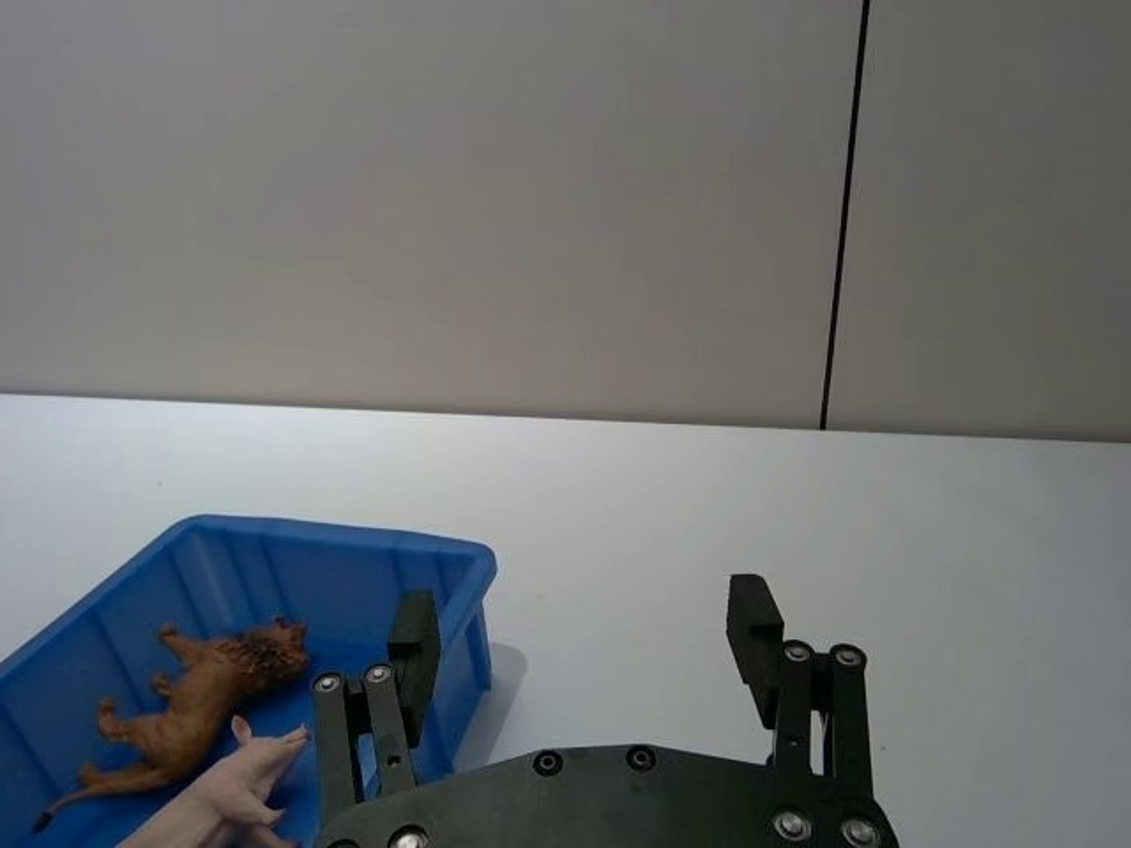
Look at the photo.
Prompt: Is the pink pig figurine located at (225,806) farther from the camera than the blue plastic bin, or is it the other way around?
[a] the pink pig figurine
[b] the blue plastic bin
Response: [b] the blue plastic bin

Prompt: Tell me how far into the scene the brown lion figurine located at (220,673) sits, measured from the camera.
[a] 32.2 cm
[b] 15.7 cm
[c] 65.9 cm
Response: [a] 32.2 cm

